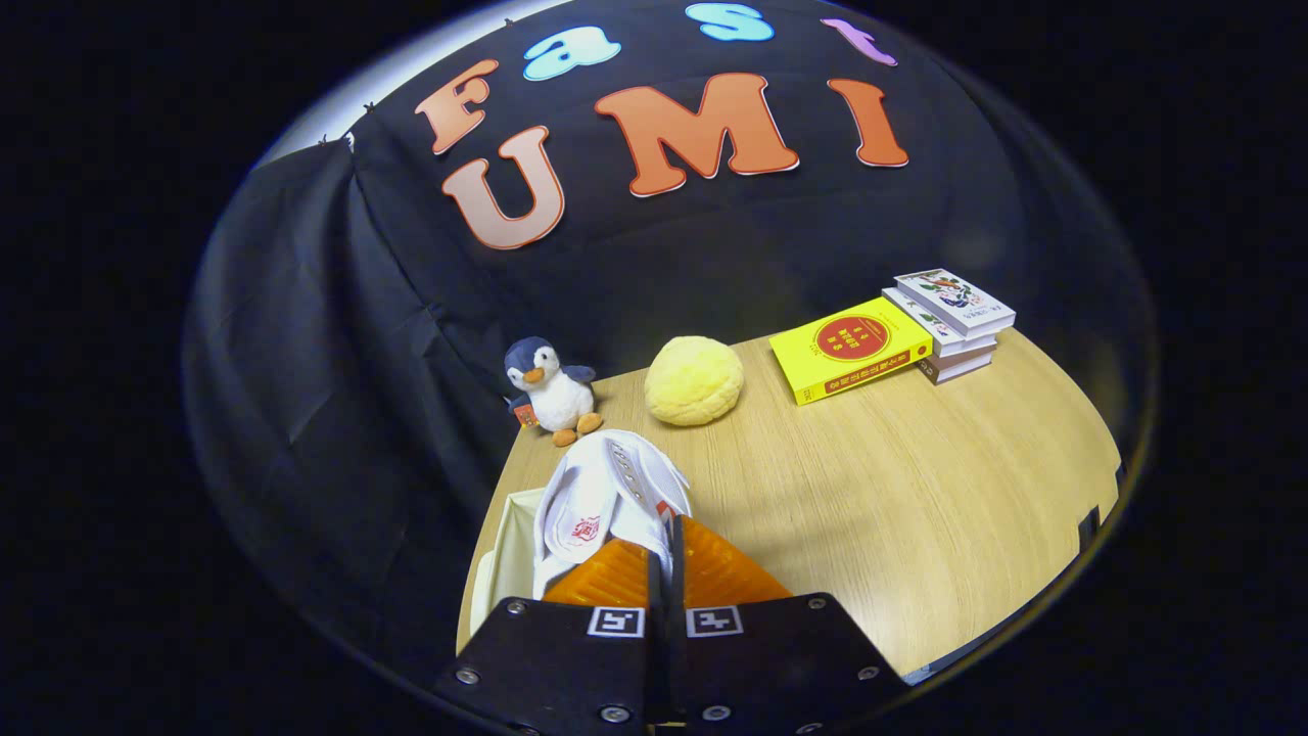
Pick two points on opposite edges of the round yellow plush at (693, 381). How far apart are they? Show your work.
Actual span ≈ 15.0 cm
Edges: (646, 381), (742, 381)
Apparent span = 742 - 646 = 96 px
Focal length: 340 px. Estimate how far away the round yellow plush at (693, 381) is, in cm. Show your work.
Distance = focal length · actual span / apparent span = 340 · 15.0 / 96 = 53.1 cm
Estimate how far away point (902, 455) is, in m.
0.367
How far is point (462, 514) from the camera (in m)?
0.792
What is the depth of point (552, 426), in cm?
59.2
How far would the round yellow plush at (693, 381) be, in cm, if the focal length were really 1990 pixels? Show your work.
Distance = focal length · actual span / apparent span = 1990 · 15.0 / 96 = 310.9 cm
